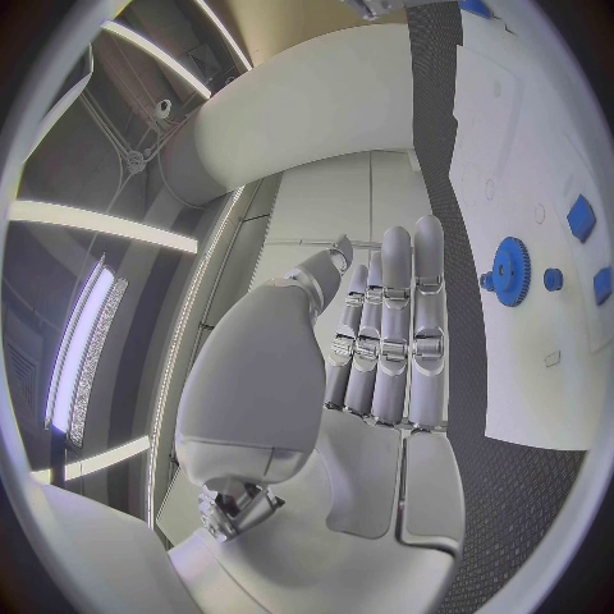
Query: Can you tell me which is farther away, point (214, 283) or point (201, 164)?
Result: point (214, 283)
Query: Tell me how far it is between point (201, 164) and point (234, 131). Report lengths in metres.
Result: 0.49
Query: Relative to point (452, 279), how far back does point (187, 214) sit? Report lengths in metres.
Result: 1.34
